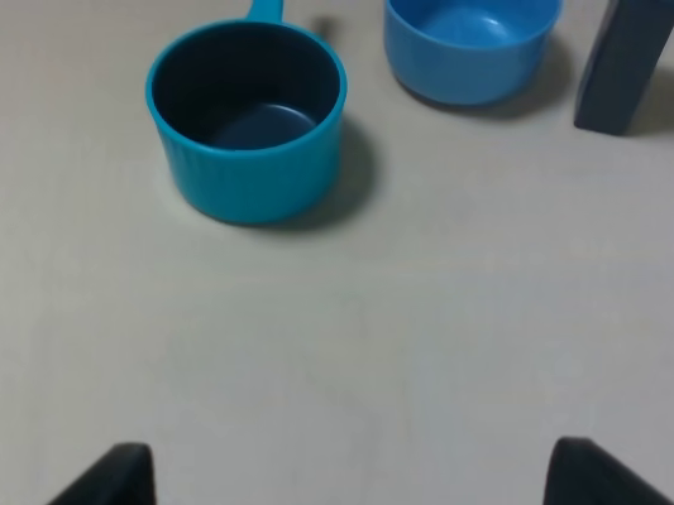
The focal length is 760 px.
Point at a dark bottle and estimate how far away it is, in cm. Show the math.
Position in the image: (629, 61)
Edges: (592, 47), (652, 73)
Span in pixels = sqrt((652 - 592)^2 + (73 - 47)^2) = 65 px
Actual span ≈ 3.7 cm
Distance = focal length * actual span / span in pixels = 760 * 3.7 / 65 = 43.3 cm
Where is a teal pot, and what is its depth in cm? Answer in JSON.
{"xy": [248, 120], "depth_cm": 49.1}
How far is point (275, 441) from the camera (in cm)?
37.7
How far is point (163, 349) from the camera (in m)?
0.405
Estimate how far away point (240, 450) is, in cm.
37.5
